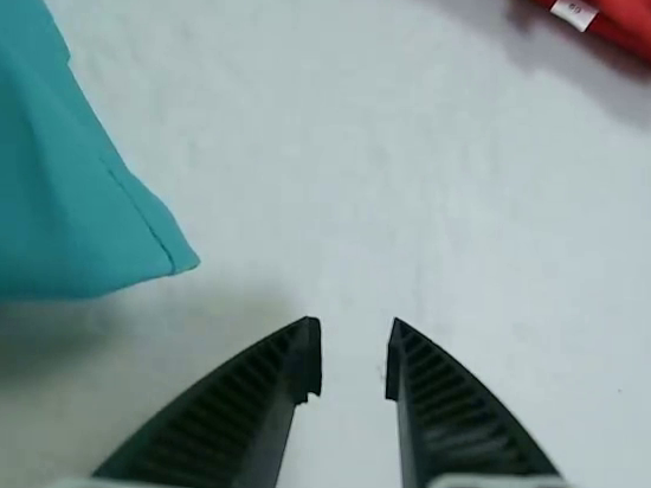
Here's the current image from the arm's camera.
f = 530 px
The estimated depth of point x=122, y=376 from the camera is 0.140 metres.
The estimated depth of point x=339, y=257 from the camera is 0.162 metres.
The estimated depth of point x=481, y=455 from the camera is 0.085 metres.
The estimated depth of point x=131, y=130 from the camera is 0.158 metres.
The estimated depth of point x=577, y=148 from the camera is 0.192 metres.
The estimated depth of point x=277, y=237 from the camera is 0.159 metres.
